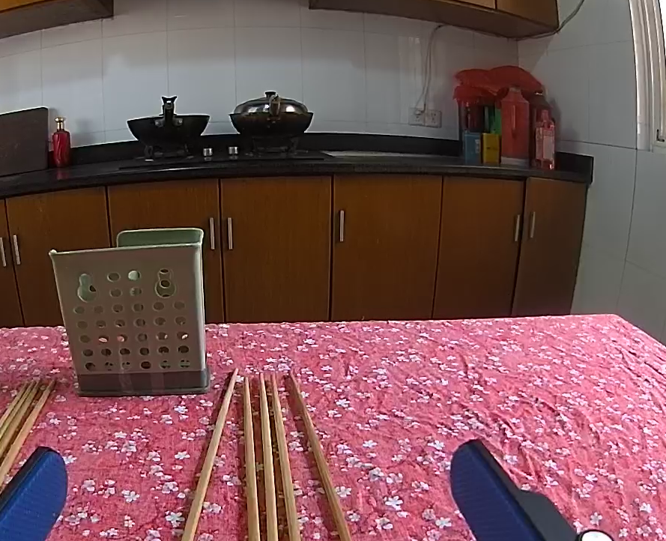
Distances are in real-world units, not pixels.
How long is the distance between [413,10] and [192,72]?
1044 mm

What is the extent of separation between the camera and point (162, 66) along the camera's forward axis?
5.944 ft

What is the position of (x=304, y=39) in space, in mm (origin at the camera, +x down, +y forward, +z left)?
(-1060, 1934, 95)

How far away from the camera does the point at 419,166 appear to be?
5.314 ft

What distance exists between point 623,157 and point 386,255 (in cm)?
110.0

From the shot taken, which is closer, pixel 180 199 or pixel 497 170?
pixel 180 199

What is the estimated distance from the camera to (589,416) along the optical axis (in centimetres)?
38.8

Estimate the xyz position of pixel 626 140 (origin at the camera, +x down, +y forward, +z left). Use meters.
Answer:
(-0.549, 1.565, -1.217)

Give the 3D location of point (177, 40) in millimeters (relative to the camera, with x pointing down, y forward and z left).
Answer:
(-1040, 1797, 646)

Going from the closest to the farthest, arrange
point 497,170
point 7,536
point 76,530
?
point 7,536, point 76,530, point 497,170

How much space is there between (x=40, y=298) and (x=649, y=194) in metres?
2.31

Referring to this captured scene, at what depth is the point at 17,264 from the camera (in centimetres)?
135.1

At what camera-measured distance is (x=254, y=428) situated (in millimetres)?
360

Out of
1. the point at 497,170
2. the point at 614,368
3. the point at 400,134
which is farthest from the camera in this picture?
the point at 400,134

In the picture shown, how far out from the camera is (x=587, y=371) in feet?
1.60

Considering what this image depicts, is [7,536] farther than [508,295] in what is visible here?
No

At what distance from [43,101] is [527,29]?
2.31 metres

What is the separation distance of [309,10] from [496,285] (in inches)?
57.53

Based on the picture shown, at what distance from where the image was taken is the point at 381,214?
1633 mm

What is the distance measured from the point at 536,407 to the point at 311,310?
130.0cm

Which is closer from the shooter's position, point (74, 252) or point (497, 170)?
point (74, 252)

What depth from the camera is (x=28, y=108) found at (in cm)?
169.2

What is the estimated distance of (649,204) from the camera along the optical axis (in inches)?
58.48
